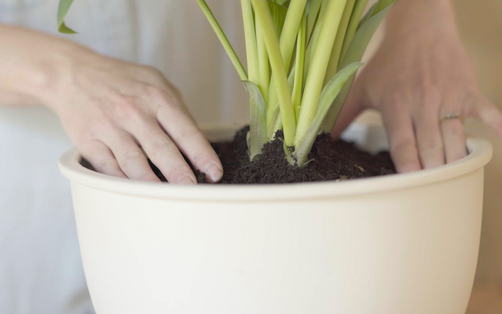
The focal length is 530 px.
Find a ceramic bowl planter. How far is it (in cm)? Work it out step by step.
Pixel: (283, 242)
Edge pixels: (81, 246), (479, 236)
Size in pixels = sqrt((479 - 81)^2 + (246 - 236)^2) = 398 px
Physical size ≈ 32.5 cm
Depth = focal length * physical size / size in pixels = 530 * 32.5 / 398 = 43.3 cm
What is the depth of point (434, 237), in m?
0.46
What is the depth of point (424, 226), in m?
0.45
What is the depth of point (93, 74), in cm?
61.5
